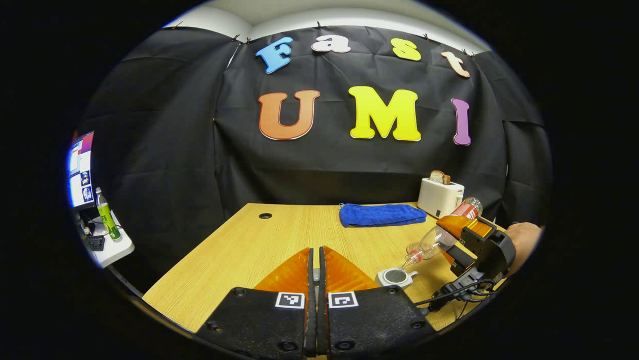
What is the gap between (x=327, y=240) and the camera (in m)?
0.45

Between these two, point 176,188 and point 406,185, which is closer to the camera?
point 176,188

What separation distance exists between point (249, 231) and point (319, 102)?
2.229 feet

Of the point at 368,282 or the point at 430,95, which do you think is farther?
the point at 430,95

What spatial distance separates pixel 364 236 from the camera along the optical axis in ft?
1.54

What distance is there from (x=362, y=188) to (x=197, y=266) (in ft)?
2.31

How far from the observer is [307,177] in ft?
2.38

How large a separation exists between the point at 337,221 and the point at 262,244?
11.40 inches

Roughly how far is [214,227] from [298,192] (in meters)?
0.51

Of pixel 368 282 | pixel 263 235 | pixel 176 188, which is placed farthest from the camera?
pixel 176 188

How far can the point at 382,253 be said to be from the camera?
36.8 cm

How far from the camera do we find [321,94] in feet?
2.25

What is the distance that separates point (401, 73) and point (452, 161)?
588 millimetres

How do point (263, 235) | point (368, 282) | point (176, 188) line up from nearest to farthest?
1. point (368, 282)
2. point (263, 235)
3. point (176, 188)

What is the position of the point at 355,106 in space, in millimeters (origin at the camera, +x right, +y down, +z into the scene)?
(169, -384, 666)

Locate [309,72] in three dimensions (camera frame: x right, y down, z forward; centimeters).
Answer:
(-5.0, -63.4, 67.5)

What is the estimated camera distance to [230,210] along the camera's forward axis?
78.2cm

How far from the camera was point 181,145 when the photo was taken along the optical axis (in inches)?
20.21

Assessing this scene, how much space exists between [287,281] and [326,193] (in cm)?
65.9

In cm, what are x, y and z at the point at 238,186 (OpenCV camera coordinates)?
(-41.6, 3.6, 76.8)

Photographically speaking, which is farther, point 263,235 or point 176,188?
point 176,188

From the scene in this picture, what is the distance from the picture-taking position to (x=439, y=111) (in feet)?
1.94

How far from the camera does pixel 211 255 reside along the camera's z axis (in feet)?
0.99
